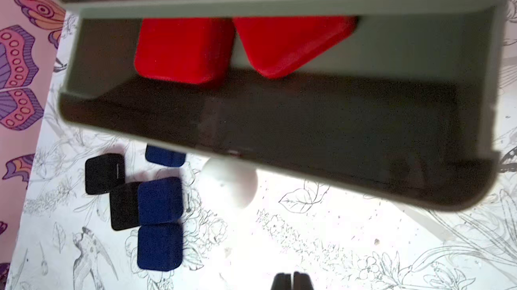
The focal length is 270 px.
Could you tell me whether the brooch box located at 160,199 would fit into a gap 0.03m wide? No
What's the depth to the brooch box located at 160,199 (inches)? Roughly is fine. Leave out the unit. 14
